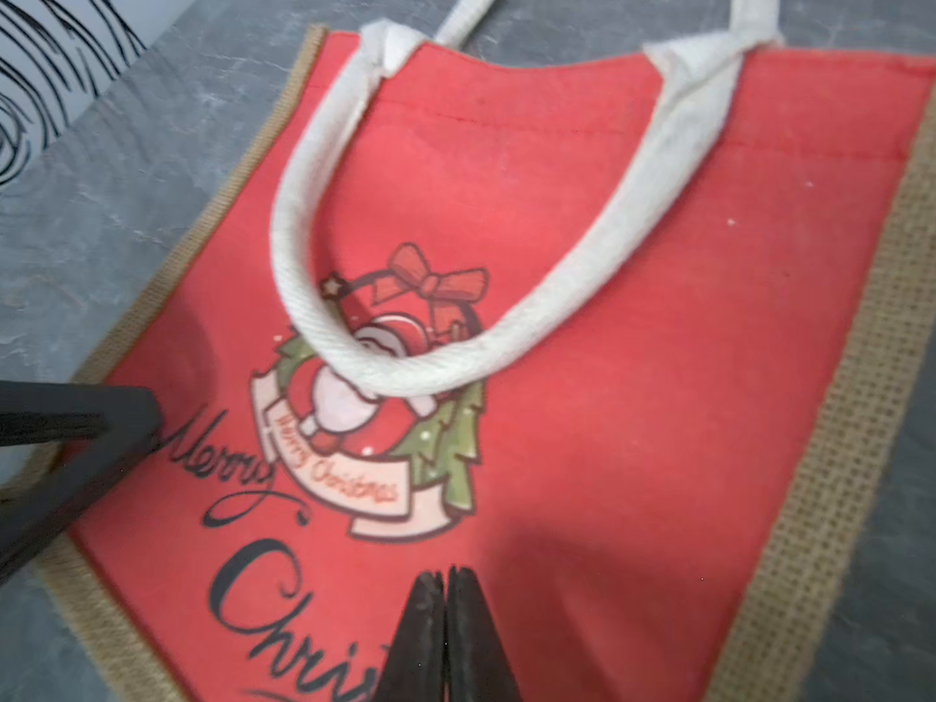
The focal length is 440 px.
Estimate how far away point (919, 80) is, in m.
0.127
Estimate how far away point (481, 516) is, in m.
0.130
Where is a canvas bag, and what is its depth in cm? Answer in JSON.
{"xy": [589, 472], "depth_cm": 12.3}
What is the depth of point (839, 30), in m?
0.161
